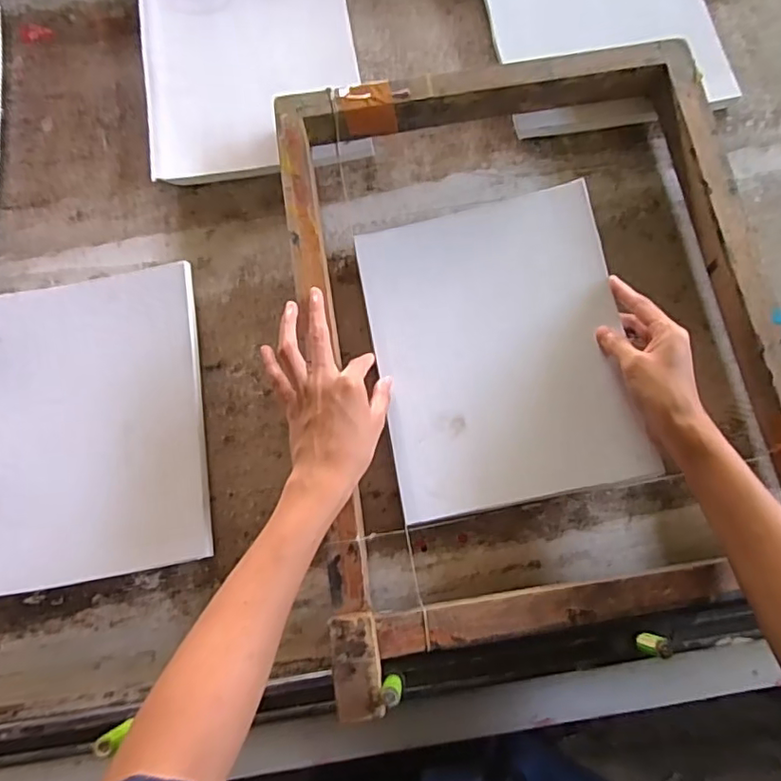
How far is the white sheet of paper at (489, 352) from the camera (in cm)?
50.1
